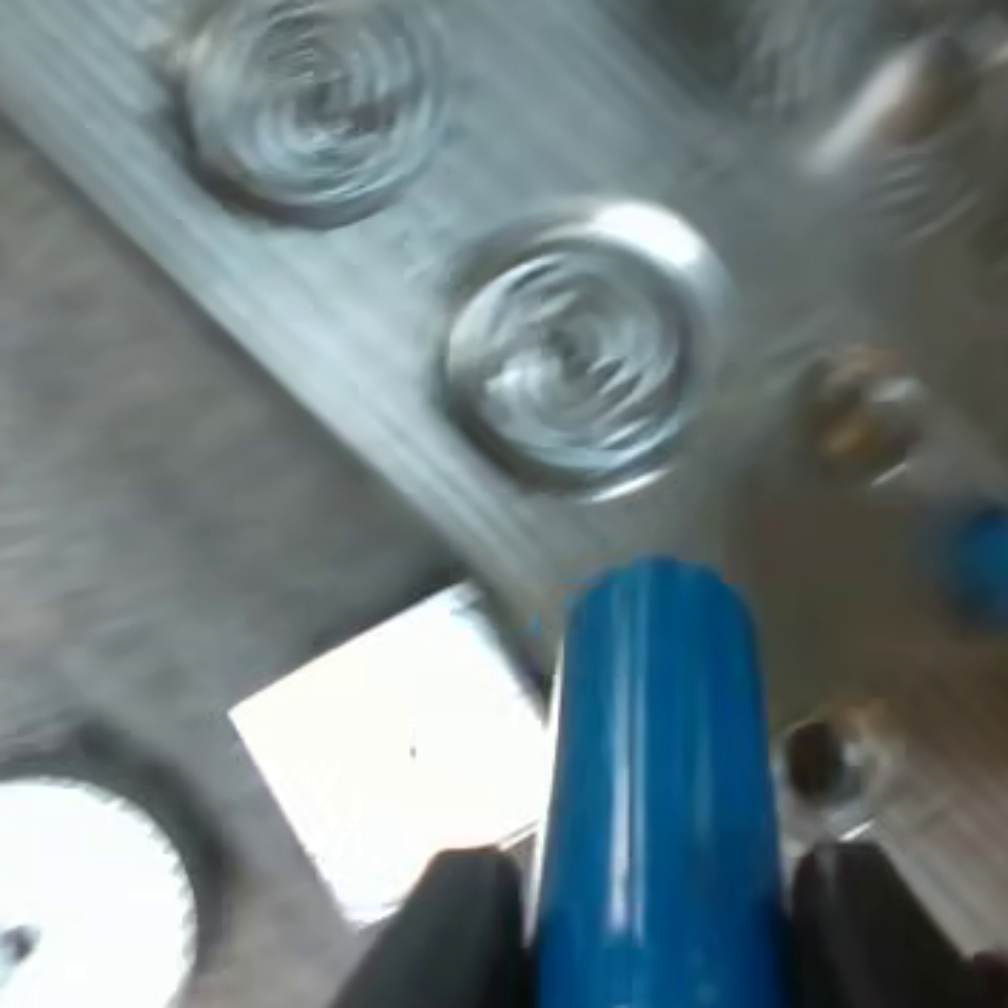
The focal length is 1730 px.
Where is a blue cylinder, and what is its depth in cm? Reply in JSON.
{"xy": [664, 1000], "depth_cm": 9.5}
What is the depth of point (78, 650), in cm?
29.6
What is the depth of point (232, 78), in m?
0.238
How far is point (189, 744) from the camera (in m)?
0.296
